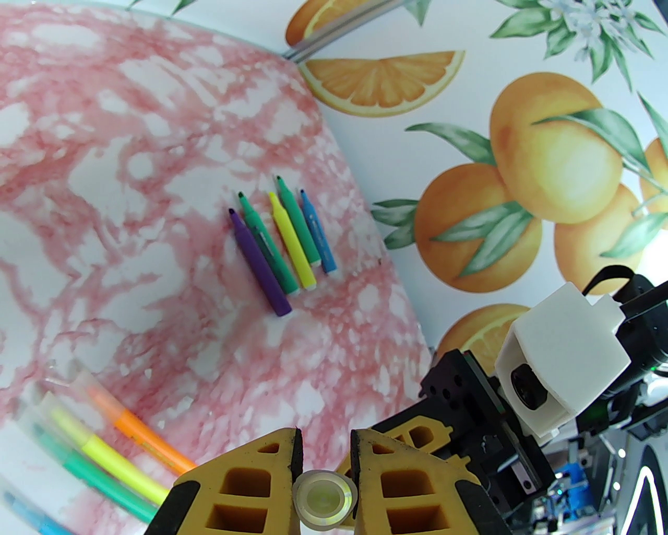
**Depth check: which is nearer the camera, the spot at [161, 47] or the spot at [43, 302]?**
spot at [43, 302]

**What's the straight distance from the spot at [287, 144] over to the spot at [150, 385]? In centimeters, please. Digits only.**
39.4

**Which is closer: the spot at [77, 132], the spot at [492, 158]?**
spot at [77, 132]

